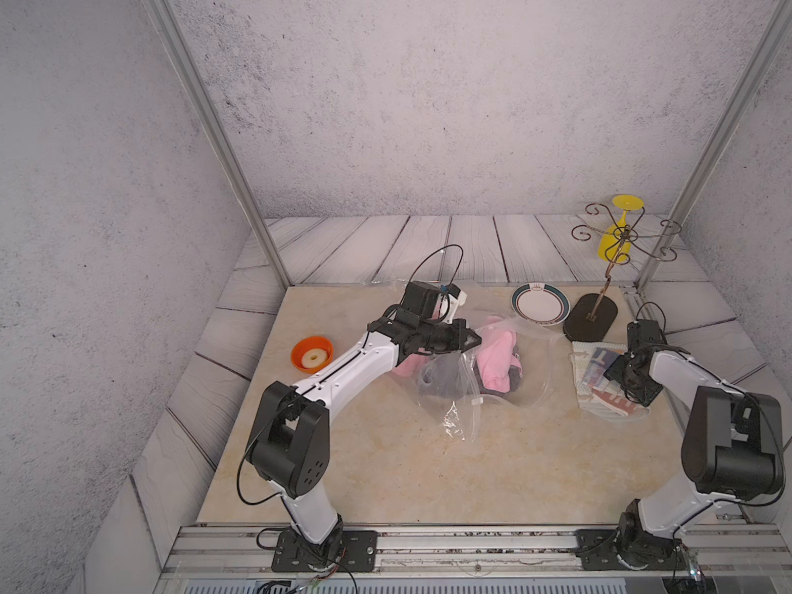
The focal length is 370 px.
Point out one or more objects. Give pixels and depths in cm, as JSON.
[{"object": "metal cup stand dark base", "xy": [597, 313], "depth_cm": 111.1}, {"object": "yellow plastic goblet", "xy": [615, 243], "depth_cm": 89.1}, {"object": "aluminium mounting rail", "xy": [761, 551], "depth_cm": 75.6}]
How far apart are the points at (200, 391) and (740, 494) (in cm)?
99.0
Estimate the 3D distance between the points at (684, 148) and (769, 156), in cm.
19.2
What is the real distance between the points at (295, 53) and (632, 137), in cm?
79.1
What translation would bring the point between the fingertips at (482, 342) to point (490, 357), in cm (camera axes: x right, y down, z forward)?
2.4, 4.1, 5.7
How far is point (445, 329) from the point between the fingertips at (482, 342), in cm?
12.0
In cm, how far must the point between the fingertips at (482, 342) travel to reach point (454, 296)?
12.7
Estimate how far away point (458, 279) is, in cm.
125.9
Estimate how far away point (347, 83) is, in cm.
82.6
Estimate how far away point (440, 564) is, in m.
0.73
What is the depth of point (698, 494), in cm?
50.5
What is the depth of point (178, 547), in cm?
76.3
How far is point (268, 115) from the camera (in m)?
0.87
